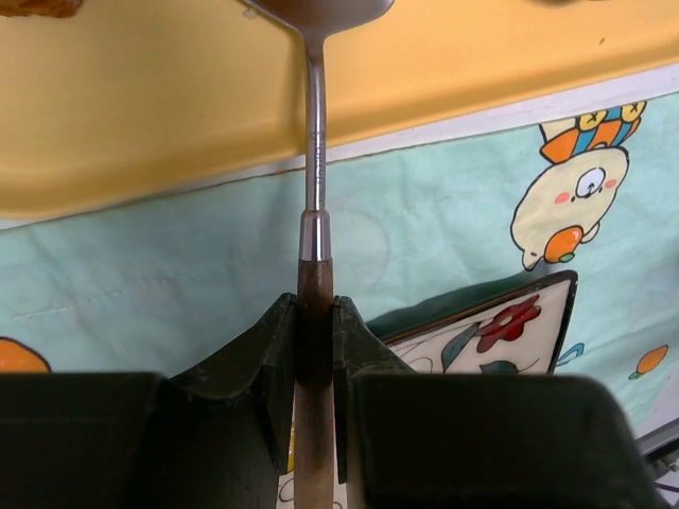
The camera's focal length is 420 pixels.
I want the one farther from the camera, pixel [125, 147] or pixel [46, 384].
pixel [125, 147]

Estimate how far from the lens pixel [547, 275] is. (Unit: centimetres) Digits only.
21.3

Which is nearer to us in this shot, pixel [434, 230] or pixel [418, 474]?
pixel [418, 474]

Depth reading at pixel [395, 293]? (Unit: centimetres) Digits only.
19.7

